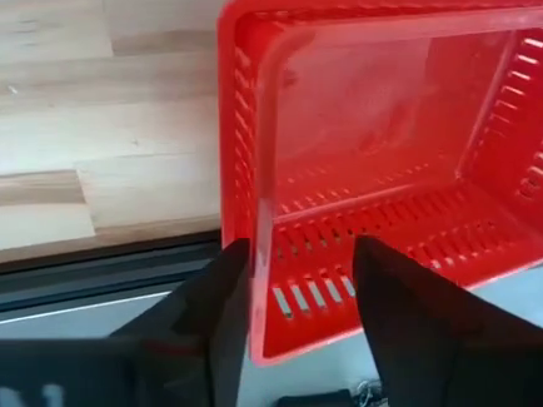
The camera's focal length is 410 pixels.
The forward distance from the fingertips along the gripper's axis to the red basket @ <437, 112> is 0.104 m.
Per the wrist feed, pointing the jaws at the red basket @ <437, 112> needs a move up.
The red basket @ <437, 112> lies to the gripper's right.
